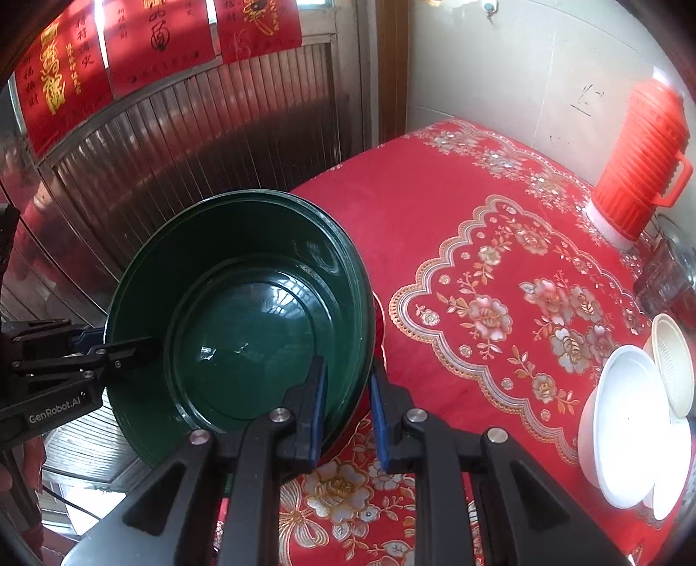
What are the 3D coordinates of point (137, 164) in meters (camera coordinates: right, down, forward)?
(-0.354, -0.222, 0.314)

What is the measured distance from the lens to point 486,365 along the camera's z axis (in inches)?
7.94

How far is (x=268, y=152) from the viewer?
50.7cm

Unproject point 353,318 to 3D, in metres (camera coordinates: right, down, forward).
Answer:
(0.004, 0.010, 0.119)

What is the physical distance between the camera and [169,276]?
168 mm

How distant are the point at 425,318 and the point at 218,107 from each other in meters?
0.489

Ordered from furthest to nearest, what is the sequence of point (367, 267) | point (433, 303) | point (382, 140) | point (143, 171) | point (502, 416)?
1. point (382, 140)
2. point (143, 171)
3. point (367, 267)
4. point (433, 303)
5. point (502, 416)

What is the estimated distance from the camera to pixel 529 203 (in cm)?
32.3

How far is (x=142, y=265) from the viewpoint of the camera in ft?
0.489

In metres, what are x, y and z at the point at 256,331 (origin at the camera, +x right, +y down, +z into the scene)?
(-0.059, 0.024, 0.173)

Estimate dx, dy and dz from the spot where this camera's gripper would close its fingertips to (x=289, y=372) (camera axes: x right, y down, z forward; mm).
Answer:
(-36, 12, 31)

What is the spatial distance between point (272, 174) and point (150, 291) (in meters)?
0.478

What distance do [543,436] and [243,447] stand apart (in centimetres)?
23.5

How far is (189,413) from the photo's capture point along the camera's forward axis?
151 mm

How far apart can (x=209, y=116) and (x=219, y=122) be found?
0.091 ft

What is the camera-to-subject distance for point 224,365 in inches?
6.56

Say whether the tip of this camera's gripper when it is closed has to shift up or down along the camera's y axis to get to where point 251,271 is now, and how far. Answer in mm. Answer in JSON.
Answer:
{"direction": "up", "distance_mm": 53}

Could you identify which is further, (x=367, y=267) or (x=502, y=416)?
(x=367, y=267)

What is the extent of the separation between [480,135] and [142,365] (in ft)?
2.230

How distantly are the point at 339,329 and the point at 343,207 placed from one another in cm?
21.3

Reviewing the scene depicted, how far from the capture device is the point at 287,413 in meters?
0.078

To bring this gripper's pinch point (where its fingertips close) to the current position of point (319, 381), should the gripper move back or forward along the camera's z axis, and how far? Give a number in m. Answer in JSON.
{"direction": "back", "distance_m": 0.029}

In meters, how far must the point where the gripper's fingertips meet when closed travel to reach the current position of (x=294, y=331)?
0.053

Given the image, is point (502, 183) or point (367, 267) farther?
point (502, 183)

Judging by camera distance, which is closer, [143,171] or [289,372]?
[289,372]

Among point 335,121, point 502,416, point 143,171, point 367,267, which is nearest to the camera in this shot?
point 502,416

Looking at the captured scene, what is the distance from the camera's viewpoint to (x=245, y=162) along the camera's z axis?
48.3 cm
